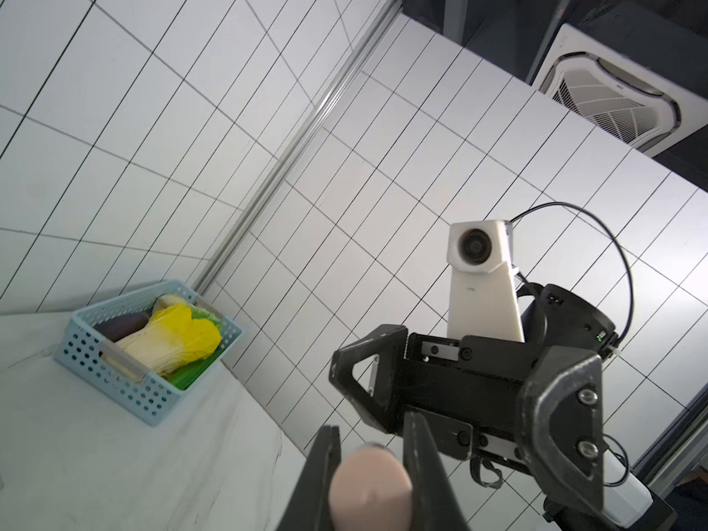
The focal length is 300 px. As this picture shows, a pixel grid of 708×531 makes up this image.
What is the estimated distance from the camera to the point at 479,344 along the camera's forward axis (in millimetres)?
172

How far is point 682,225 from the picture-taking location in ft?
1.927

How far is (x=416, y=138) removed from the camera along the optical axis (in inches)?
28.56

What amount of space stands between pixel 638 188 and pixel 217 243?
970 mm

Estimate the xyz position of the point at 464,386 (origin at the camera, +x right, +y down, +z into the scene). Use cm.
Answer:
(6.5, 6.6, 17.4)

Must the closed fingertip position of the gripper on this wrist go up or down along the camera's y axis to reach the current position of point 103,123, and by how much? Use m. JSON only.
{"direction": "up", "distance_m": 0.249}

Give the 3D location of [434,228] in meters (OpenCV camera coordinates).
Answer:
(0.190, -0.081, 0.699)

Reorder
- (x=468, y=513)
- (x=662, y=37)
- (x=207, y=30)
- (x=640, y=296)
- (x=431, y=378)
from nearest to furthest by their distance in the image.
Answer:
(x=431, y=378), (x=207, y=30), (x=640, y=296), (x=468, y=513), (x=662, y=37)

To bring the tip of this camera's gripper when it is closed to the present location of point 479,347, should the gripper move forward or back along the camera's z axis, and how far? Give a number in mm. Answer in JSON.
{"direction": "forward", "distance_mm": 77}

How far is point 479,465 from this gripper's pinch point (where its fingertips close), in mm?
113

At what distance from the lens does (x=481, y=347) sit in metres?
0.171

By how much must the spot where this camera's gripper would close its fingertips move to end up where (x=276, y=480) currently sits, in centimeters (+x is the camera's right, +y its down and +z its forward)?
(-14.8, 33.6, 47.4)

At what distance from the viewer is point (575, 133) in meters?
0.644

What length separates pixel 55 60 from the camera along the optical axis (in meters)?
0.368

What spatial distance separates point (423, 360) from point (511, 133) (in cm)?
66.2

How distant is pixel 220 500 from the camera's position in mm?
467

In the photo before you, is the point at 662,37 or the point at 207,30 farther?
the point at 662,37

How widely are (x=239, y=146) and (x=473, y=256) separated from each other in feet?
2.067

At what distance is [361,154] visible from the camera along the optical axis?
2.482 ft

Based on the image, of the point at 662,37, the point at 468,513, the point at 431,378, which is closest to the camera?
the point at 431,378

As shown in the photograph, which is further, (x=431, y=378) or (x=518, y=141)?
(x=518, y=141)

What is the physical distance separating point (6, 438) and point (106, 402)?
115mm

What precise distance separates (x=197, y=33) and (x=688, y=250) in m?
0.958

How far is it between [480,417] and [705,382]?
720 millimetres

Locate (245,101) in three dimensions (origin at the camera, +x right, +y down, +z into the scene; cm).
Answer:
(-22.1, -31.5, 61.1)

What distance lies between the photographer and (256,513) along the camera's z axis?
1.614 ft

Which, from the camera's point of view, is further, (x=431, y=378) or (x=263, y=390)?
(x=263, y=390)
